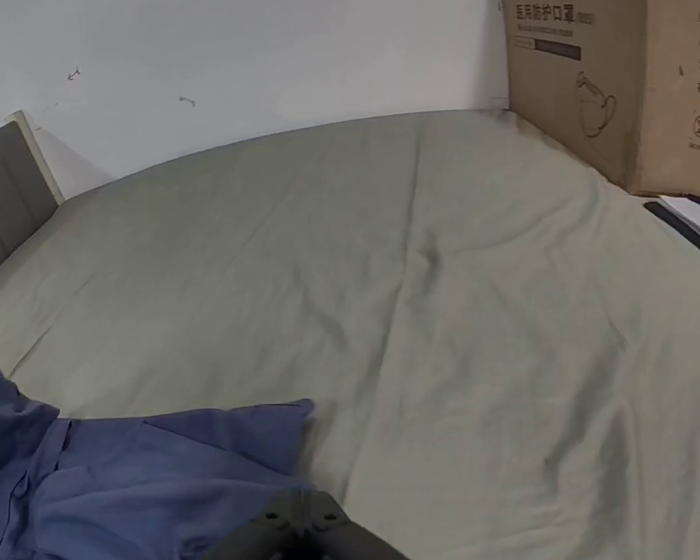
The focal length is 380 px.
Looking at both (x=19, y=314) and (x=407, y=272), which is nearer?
(x=407, y=272)

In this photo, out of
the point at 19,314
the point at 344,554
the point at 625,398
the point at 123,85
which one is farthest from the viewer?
the point at 123,85

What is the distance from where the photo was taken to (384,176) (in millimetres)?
646

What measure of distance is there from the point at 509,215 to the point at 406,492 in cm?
39.8

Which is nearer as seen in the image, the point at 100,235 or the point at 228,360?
the point at 228,360

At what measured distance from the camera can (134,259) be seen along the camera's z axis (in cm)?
55.5

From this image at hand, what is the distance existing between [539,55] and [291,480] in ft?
3.276

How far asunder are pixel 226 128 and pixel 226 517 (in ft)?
3.602

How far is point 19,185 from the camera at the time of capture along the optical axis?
2.888ft

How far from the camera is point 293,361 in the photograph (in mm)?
330

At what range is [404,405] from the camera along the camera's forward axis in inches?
11.06

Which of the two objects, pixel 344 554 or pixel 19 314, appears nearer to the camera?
pixel 344 554

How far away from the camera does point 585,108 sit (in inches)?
25.00

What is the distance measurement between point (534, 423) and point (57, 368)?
0.511 meters

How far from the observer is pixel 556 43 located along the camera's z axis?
0.668 meters

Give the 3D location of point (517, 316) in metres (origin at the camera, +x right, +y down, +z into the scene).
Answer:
(0.161, 0.030, 0.343)

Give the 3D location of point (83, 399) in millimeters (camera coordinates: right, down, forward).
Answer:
(-279, 119, 318)

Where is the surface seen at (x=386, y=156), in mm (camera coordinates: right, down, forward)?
(76, -245, 736)

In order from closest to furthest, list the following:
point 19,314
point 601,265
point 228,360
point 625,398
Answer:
point 625,398 → point 228,360 → point 601,265 → point 19,314

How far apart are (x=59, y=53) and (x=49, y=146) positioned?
341 mm

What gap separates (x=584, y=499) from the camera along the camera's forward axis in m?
0.198

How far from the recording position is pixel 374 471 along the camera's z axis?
23.9 cm

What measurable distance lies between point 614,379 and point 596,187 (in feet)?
1.374
